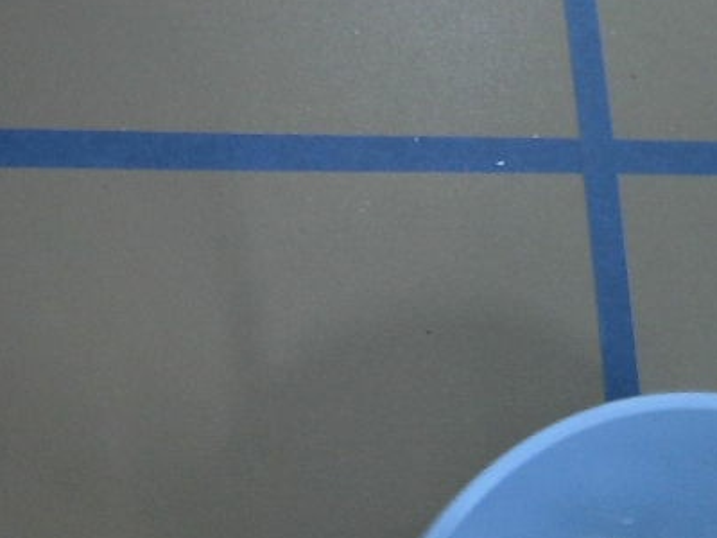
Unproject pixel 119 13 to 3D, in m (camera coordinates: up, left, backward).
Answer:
(0.065, 0.061, -0.212)

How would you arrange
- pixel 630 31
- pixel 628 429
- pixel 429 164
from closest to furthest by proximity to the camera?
pixel 628 429 → pixel 429 164 → pixel 630 31

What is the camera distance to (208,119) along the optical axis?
212 mm

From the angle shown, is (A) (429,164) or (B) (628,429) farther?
(A) (429,164)

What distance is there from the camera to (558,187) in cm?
23.0

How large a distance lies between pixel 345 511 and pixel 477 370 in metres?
0.049

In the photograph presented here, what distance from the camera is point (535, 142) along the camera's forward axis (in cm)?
23.1

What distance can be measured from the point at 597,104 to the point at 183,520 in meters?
0.157

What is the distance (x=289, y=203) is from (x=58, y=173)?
0.057 m

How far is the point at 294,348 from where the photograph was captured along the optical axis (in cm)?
20.4

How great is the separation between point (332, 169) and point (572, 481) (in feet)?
0.314

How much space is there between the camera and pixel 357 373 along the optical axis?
0.206 metres

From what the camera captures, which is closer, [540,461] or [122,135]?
[540,461]

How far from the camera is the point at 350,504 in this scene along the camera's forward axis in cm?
19.9

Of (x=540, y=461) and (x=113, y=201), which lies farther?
(x=113, y=201)

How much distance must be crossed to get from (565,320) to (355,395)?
0.060 meters

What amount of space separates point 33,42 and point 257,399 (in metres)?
0.105

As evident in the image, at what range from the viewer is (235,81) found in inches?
8.49

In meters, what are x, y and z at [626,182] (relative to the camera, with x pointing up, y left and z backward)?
(0.024, -0.073, -0.235)

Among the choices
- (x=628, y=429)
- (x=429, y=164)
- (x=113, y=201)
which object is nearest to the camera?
(x=628, y=429)

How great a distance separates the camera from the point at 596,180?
233 mm

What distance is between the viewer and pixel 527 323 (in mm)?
220

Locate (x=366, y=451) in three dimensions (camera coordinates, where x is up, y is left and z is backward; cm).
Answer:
(-4.5, -0.2, -20.3)
